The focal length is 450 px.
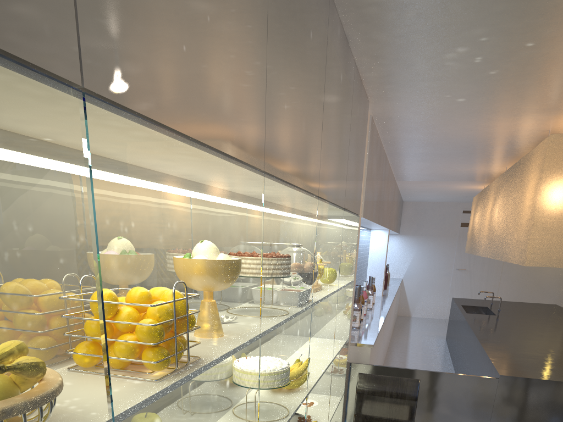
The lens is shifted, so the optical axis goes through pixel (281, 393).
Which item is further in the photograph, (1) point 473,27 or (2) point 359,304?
(2) point 359,304

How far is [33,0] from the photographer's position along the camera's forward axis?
0.76ft

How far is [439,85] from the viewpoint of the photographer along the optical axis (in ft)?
4.11

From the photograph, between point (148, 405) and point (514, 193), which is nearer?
point (148, 405)

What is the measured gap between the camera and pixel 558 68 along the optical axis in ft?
3.62

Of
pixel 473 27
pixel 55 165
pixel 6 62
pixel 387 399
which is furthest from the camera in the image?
pixel 387 399

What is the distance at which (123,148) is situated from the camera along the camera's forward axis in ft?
1.02

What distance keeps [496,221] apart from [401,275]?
284 centimetres

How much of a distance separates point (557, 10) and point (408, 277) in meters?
4.42

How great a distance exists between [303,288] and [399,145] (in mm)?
1560

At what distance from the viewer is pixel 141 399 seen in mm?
371

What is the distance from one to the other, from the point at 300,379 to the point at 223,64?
60 cm

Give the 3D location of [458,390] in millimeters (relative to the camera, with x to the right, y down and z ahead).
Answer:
(663, -9, 1696)

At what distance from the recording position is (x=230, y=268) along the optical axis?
1.70 ft

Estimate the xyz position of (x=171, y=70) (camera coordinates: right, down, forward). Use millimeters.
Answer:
(-86, -253, 356)

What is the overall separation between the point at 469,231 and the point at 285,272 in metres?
3.32

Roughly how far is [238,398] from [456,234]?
4963mm

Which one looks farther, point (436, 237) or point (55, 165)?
point (436, 237)

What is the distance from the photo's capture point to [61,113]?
0.26m

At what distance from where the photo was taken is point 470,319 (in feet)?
9.27

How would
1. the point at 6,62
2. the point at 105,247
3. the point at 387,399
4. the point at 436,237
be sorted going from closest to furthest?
1. the point at 6,62
2. the point at 105,247
3. the point at 387,399
4. the point at 436,237

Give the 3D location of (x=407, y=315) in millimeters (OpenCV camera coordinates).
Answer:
(1460, -893, 5235)

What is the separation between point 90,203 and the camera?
0.29m
